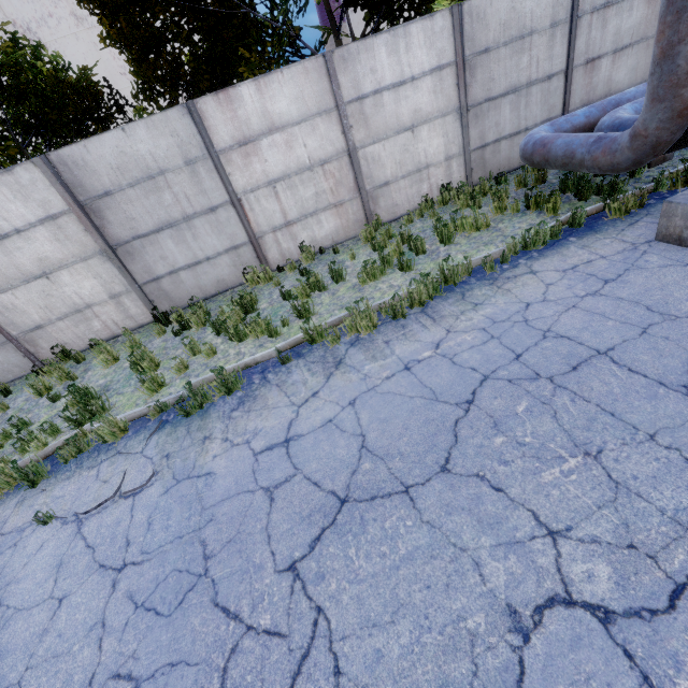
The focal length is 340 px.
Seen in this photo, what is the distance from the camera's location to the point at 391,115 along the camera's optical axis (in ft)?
25.7

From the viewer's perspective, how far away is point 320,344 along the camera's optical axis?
5496 mm

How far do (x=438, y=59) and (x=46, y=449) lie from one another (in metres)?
10.5

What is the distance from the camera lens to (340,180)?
8.16m

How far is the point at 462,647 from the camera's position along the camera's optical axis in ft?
7.30

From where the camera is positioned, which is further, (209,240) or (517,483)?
(209,240)

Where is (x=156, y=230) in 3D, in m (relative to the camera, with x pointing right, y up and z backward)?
(-4.11, 2.49, -7.54)

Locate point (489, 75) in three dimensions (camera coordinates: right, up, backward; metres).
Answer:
(3.36, 6.19, -7.94)

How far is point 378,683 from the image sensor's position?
221 centimetres

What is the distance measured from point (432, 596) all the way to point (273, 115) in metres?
8.34

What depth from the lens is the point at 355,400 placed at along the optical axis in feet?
14.1

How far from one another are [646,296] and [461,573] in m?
4.00

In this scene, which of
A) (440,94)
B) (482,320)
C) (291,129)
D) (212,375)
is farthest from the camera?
(440,94)

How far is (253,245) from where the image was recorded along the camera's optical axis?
830cm

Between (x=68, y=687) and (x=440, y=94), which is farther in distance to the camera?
(x=440, y=94)

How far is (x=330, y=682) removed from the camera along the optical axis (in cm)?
229

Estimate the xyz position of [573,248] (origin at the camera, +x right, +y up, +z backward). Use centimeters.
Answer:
(367, 152, -551)

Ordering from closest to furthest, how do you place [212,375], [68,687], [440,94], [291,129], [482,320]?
[68,687] < [482,320] < [212,375] < [291,129] < [440,94]

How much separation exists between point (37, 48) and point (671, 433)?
18.8m

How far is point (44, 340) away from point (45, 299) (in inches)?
41.9

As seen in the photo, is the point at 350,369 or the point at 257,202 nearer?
the point at 350,369

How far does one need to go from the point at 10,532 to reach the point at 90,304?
5.06 m

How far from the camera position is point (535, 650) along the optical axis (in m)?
2.12
